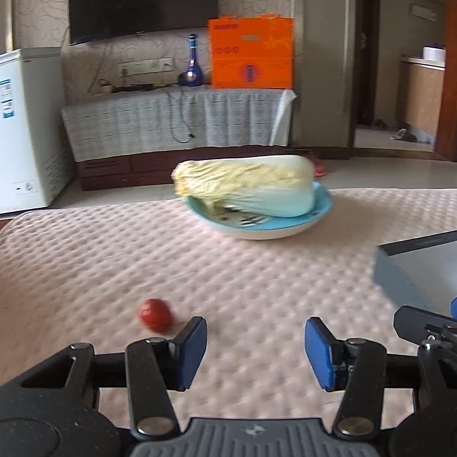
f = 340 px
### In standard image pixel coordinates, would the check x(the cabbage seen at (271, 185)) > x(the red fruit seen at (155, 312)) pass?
yes

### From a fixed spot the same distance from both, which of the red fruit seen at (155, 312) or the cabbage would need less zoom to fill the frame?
the cabbage

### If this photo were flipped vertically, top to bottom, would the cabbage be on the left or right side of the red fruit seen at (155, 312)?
right

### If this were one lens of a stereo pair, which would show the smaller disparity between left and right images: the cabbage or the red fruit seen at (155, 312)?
the cabbage

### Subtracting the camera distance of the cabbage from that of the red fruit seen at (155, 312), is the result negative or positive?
negative

